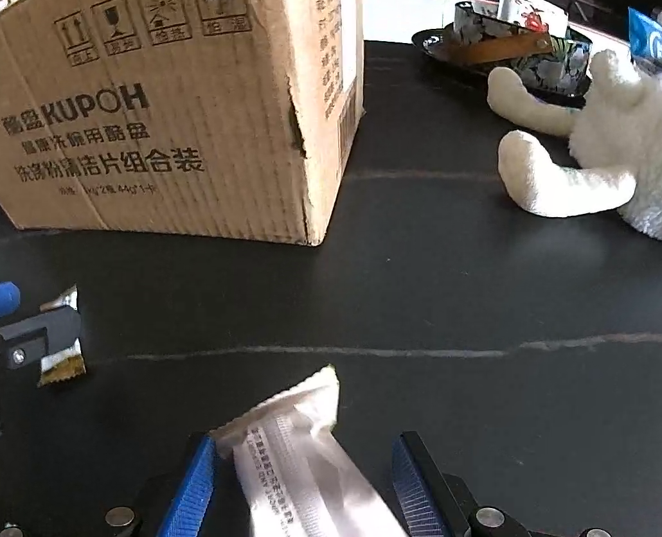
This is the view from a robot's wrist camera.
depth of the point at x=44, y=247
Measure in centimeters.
21.6 centimeters.
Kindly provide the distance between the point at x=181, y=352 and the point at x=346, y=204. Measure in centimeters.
11.7 centimeters.
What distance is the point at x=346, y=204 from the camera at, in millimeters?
217 millimeters.
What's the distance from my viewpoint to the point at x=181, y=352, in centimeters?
15.9 centimeters.
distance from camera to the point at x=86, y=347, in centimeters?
16.2 centimeters.
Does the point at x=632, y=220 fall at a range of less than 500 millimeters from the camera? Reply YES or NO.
YES.
